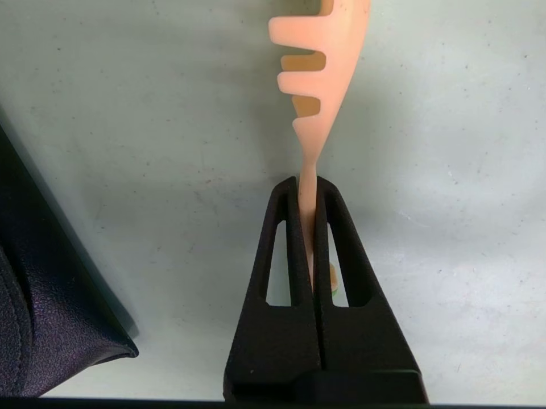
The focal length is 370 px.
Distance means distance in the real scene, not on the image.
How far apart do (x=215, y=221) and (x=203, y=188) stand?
0.012 m

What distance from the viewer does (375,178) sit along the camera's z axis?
11.7cm

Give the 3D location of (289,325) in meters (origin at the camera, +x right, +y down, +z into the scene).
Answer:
(0.003, 0.024, 0.072)

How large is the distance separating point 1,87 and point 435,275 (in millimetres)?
151

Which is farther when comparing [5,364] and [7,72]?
[5,364]

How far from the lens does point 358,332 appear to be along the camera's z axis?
0.071m

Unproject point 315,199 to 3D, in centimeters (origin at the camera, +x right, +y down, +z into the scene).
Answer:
(1.2, -0.1, 10.6)

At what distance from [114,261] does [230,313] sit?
4.6 centimetres

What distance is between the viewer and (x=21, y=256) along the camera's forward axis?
0.119 metres

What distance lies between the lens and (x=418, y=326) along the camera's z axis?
14.2cm

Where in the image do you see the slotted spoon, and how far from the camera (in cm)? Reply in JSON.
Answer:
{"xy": [320, 74], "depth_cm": 8.8}

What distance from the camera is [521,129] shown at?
0.363ft

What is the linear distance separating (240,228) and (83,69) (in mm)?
67

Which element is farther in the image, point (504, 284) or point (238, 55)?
point (504, 284)

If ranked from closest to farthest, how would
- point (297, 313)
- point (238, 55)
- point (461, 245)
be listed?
point (297, 313) → point (238, 55) → point (461, 245)

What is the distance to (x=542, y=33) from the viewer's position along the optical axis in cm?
10.0

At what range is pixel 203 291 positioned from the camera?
135 mm

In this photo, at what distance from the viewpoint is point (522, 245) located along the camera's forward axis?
12.7 cm
